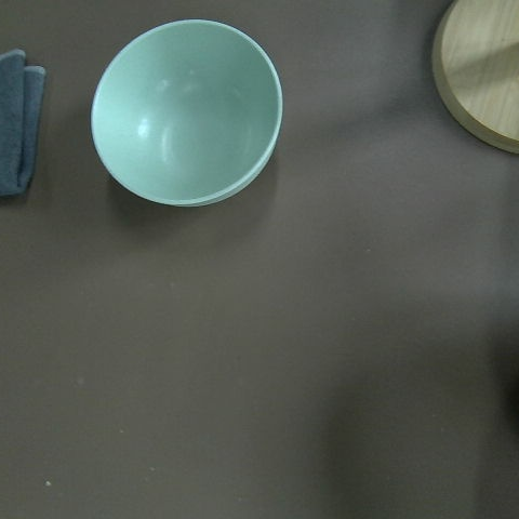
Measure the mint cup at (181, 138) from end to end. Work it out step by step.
Actual span ≈ 13.0 cm
Edge pixels: (168, 203), (205, 21)
Span in the image = √((205 - 168)² + (203 - 21)²) = 186 px
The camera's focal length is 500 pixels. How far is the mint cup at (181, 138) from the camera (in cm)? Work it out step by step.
Depth = focal length × actual span / span in the image = 500 × 13.0 / 186 = 34.9 cm
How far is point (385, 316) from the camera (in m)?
0.356
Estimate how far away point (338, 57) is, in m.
0.394
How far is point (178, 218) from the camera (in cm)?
39.0
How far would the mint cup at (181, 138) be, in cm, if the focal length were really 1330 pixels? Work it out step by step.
Depth = focal length × actual span / span in the image = 1330 × 13.0 / 186 = 93.0 cm
